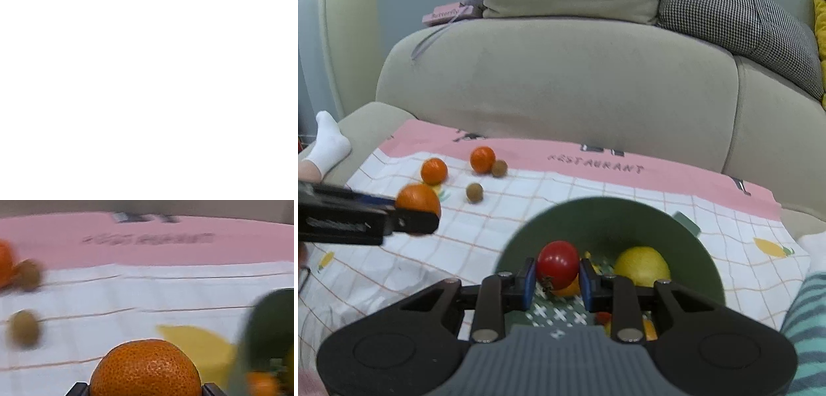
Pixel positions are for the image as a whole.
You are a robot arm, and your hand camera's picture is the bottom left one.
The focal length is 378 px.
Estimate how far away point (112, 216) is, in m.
0.473
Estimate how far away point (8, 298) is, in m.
0.330
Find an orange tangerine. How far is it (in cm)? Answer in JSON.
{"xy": [146, 392], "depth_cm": 13.1}
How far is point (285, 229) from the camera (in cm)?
56.4
